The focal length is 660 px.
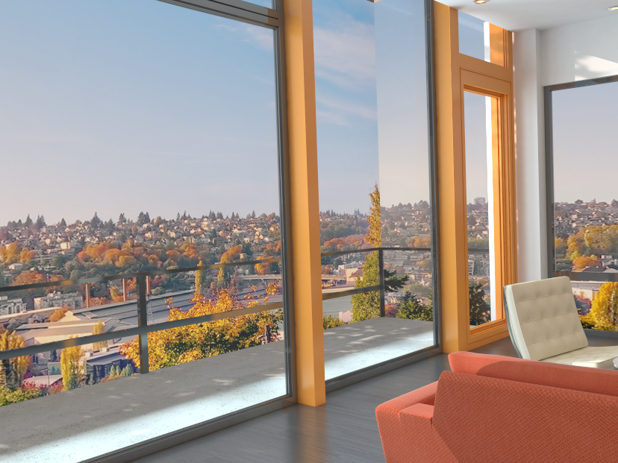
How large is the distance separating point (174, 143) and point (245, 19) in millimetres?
1030

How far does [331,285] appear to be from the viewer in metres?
5.00

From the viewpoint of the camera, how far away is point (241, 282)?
434cm

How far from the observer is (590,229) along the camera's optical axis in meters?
6.63

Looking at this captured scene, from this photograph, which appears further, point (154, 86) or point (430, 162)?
point (430, 162)

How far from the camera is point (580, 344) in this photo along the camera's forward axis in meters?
4.48

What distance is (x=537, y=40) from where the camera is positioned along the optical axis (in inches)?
266

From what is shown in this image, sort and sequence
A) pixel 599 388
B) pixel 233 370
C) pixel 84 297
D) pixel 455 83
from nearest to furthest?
1. pixel 599 388
2. pixel 84 297
3. pixel 233 370
4. pixel 455 83

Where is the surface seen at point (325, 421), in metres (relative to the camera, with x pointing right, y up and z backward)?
(0.11, -1.22, -4.23)

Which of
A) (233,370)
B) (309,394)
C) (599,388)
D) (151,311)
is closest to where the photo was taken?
(599,388)

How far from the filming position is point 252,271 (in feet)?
14.5

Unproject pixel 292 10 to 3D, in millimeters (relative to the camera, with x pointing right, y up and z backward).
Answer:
(-109, 1515, -4538)

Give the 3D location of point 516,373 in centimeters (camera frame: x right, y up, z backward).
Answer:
(66, -45, -207)

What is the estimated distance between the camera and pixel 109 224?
3.64m

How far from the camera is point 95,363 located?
11.7ft

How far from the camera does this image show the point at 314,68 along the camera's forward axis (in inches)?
192

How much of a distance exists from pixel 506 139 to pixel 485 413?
17.0ft

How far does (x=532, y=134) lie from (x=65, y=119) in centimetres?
490

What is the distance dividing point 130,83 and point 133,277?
1.09 m

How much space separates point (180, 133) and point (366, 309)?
7.14 ft

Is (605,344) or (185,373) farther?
(605,344)

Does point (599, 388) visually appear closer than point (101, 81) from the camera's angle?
Yes

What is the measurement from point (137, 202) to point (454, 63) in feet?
11.3
